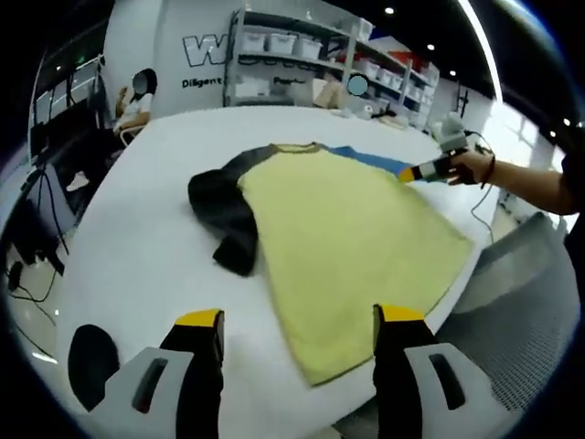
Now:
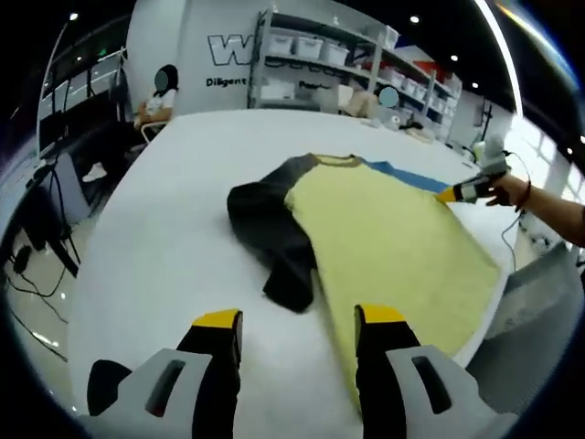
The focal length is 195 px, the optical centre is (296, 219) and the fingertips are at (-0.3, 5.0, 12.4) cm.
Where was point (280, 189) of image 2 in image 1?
[233, 175]
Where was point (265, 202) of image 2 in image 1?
[220, 186]
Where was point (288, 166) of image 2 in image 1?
[245, 155]
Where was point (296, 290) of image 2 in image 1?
[242, 259]
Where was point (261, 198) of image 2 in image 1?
[217, 184]
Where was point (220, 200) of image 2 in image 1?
[185, 189]
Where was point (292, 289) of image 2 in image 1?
[238, 256]
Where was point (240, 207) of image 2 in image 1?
[199, 192]
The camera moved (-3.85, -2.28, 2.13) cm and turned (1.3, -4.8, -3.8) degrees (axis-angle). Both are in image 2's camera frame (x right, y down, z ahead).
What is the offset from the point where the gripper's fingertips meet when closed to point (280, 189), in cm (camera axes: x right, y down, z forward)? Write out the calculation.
Same point in image 1: (233, 175)
Lens distortion: too large to triangulate
Depth by eye: about 24.0 cm
Right of the camera = (x - centre x) * depth / focal length = (280 - 296) * 24.0 / 195 = -2.0 cm
Down from the camera = (y - centre y) * depth / focal length = (189 - 219) * 24.0 / 195 = -3.7 cm
Offset = (right, down, depth) - fingertips = (-2.0, -3.7, 24.0) - (-0.3, 5.0, 12.4) = (-1.7, -8.7, 11.6) cm
If I closed now, would that point be between the fingertips? no
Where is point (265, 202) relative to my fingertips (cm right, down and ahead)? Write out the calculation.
Same point in image 1: (220, 186)
Lens distortion: too large to triangulate
Depth by eye: about 22.0 cm
Right of the camera = (x - centre x) * depth / focal length = (265 - 296) * 22.0 / 195 = -3.5 cm
Down from the camera = (y - centre y) * depth / focal length = (202 - 219) * 22.0 / 195 = -1.9 cm
Offset = (right, down, depth) - fingertips = (-3.5, -1.9, 22.0) - (-0.3, 5.0, 12.4) = (-3.2, -6.9, 9.6) cm
If I closed now, would that point be between the fingertips? no
